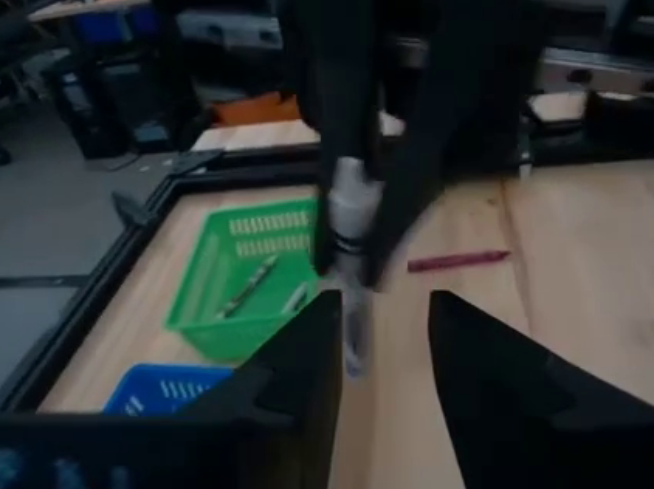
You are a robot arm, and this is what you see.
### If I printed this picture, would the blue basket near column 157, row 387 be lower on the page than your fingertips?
yes

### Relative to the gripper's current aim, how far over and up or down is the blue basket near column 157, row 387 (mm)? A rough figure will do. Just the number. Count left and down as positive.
(142, 163)

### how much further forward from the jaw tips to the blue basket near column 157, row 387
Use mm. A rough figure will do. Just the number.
186

